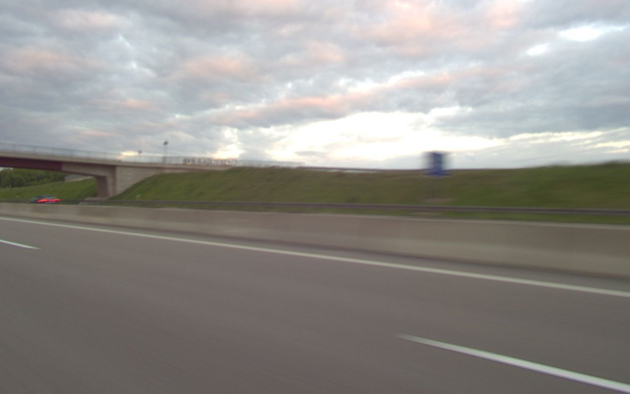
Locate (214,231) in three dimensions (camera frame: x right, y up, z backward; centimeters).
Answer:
(-331, -109, -1470)

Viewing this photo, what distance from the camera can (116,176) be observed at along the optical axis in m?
69.9

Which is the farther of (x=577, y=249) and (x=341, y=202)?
(x=341, y=202)

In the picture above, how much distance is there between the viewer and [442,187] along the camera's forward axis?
35.3 meters

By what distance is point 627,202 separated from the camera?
26.3 m

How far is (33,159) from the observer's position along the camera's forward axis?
6052 centimetres

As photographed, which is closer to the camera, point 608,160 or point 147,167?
point 608,160

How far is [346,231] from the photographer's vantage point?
37.0ft

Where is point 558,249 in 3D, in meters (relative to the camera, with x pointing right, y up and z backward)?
(4.36, -0.91, -8.19)

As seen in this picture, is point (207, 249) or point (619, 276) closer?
point (619, 276)

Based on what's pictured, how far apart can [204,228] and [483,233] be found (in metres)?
9.37

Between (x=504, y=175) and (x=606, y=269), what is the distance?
27.7 metres

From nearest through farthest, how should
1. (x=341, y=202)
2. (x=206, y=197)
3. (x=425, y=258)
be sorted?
(x=425, y=258) → (x=341, y=202) → (x=206, y=197)

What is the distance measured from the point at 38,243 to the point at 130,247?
3.68 m

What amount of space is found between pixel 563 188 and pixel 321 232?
78.3ft

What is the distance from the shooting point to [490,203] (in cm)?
3102

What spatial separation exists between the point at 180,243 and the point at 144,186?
2378 inches

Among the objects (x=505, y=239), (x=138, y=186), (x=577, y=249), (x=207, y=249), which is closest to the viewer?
(x=577, y=249)

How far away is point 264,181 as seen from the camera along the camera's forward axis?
51181 mm

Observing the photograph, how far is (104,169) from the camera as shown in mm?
69224

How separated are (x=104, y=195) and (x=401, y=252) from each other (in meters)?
70.4

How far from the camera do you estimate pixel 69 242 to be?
13888 mm

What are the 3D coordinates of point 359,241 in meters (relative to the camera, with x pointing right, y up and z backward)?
(1.07, -1.04, -10.96)
